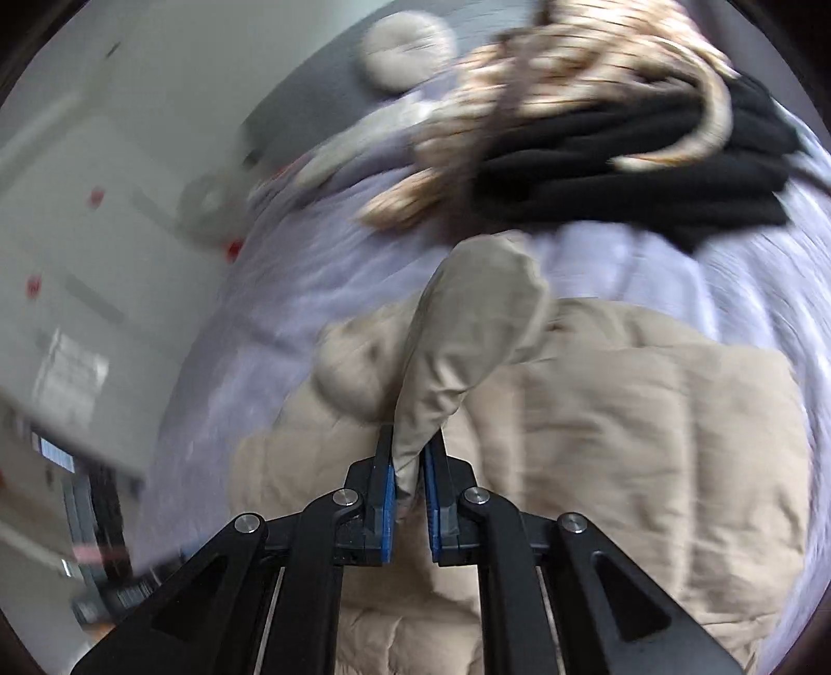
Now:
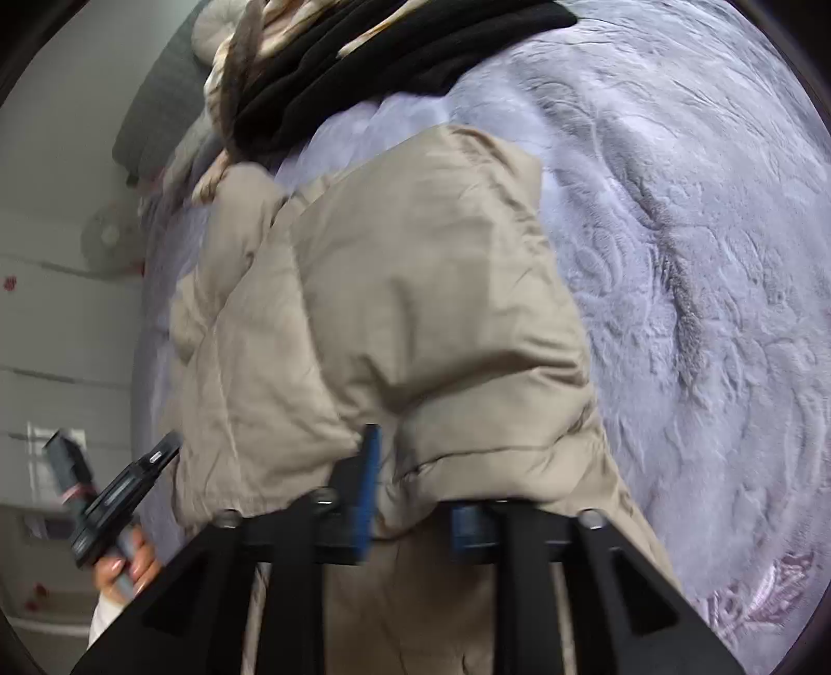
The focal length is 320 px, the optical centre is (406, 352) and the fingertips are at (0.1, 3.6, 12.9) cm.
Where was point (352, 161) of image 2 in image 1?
[627, 295]
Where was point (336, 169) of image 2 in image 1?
[607, 289]
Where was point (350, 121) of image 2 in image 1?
[611, 241]
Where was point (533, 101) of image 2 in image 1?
[766, 308]
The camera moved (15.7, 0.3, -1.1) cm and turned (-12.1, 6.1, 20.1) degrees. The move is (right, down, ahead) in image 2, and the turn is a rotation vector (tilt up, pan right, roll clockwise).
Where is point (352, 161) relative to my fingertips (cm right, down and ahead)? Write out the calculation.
In image 1: (627, 295)
Lens distortion: too large to triangulate
Depth ≈ 21.1 cm
Right of the camera ≈ -4.1 cm
Down from the camera ≈ -14.6 cm
Offset = (right, down, depth) - fingertips = (-4.1, -14.6, 21.1) - (0.1, 3.6, 12.9) = (-4.2, -18.2, 8.2) cm
Is that point where the fingertips would close? no
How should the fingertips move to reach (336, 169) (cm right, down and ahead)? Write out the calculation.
In image 1: (607, 289)
Lens distortion: too large to triangulate
Depth ≈ 21.9 cm
Right of the camera ≈ -5.6 cm
Down from the camera ≈ -14.6 cm
Offset = (right, down, depth) - fingertips = (-5.6, -14.6, 21.9) - (0.1, 3.6, 12.9) = (-5.7, -18.2, 9.0) cm
Is that point where the fingertips would close? no
